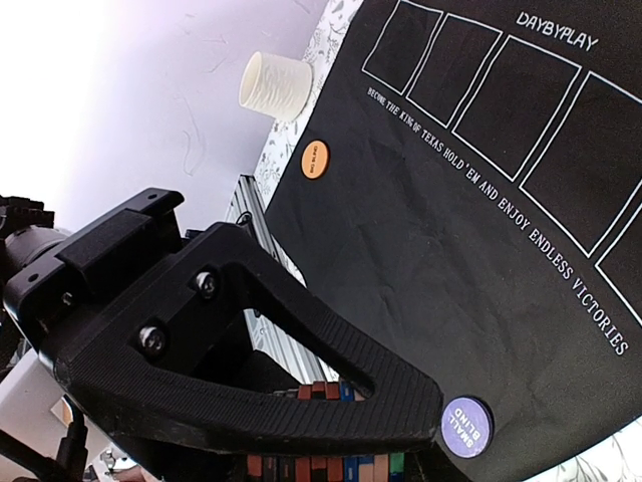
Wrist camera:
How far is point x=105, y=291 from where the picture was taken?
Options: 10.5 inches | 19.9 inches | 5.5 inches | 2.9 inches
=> 2.9 inches
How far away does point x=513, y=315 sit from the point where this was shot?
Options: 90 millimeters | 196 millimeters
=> 196 millimeters
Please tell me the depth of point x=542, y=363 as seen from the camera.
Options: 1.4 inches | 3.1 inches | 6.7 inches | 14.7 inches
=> 6.7 inches
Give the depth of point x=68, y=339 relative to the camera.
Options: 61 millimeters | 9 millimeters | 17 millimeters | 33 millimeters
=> 61 millimeters
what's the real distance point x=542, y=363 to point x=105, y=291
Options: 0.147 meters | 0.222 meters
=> 0.222 meters
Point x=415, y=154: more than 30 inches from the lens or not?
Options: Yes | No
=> No
